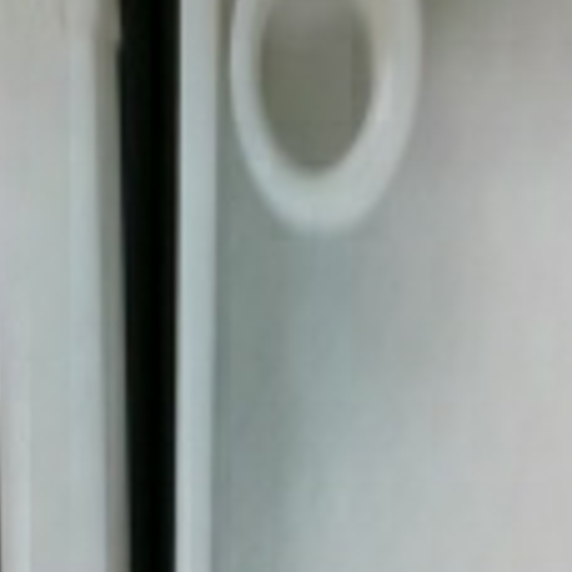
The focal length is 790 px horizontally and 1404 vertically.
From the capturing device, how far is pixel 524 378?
0.588ft

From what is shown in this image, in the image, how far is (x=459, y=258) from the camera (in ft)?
0.58

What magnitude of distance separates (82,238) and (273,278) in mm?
45

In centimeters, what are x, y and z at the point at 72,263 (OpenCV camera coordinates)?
(-4.0, -0.2, 14.5)

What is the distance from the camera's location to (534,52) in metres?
0.17

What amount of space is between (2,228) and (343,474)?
0.262ft

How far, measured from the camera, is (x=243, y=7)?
143 mm

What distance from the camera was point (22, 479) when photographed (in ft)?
0.48

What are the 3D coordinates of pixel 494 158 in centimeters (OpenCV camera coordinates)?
(4.4, -1.5, 17.5)

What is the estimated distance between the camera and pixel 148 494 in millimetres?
173

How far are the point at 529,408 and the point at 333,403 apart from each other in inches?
1.66

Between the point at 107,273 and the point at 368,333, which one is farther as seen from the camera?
the point at 368,333

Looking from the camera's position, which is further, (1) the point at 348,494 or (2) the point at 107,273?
(1) the point at 348,494

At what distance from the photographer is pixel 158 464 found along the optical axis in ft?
0.57

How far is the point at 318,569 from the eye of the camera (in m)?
0.18

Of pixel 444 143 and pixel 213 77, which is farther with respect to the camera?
pixel 444 143

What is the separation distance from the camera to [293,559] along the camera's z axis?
0.18 metres

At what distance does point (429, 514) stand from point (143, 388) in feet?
0.21

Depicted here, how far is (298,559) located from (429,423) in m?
0.03

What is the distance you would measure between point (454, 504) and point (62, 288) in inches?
3.56

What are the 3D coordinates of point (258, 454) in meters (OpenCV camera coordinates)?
(-0.006, 0.021, 0.176)
